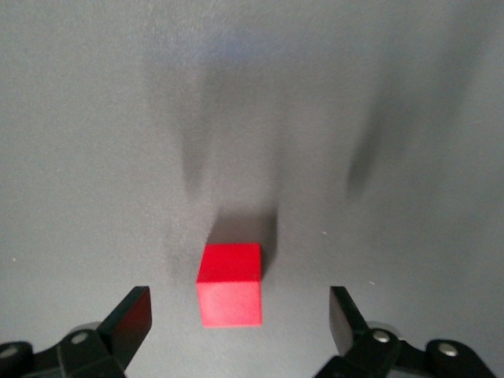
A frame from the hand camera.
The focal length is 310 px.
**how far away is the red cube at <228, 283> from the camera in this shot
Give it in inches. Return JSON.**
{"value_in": 6.4}

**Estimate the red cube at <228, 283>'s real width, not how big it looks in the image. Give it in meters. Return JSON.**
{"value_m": 0.034}

